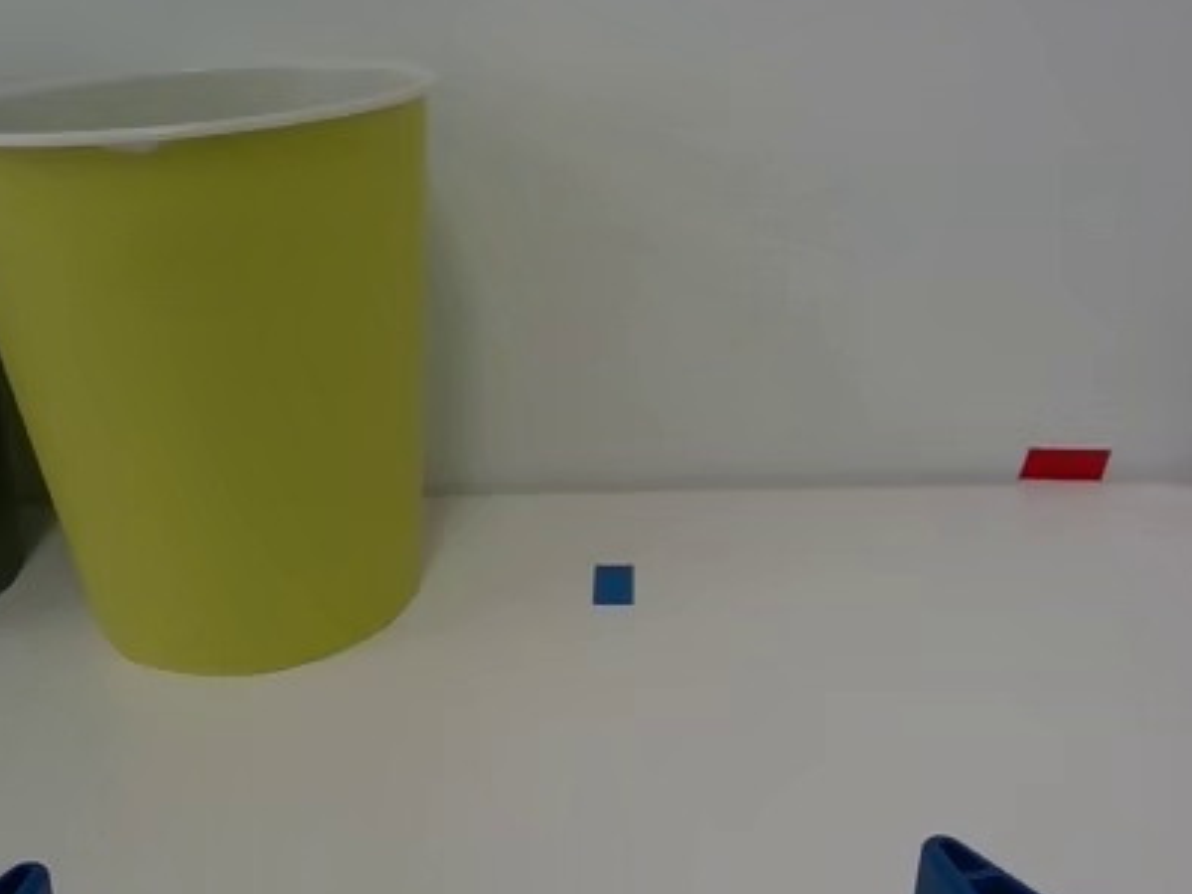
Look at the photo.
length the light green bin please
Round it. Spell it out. Twenty-eight centimetres.
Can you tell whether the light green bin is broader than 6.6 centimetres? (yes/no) Yes.
